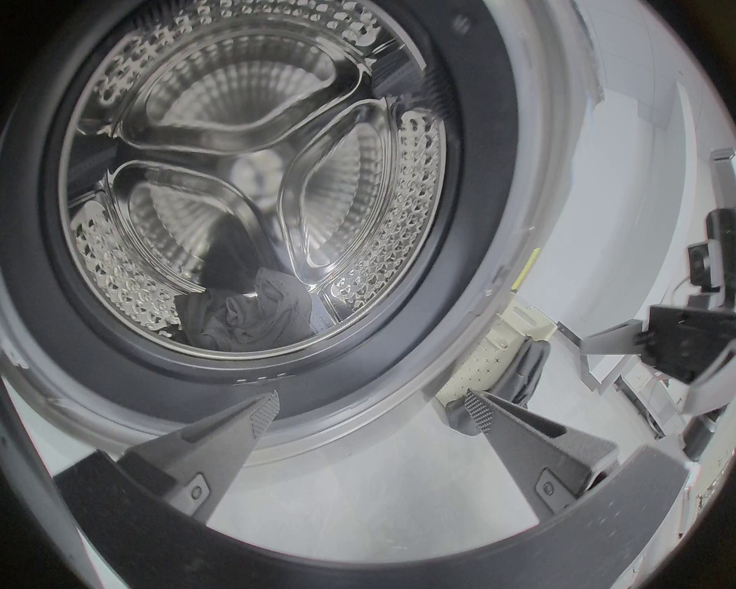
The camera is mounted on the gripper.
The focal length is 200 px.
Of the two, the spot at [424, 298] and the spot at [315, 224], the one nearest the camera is the spot at [424, 298].
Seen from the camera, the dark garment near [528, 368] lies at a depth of 36cm.
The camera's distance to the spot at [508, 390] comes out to 38cm.
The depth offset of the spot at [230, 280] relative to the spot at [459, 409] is -14cm.
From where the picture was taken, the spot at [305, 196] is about 31cm away.
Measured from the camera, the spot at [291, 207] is 31cm away.
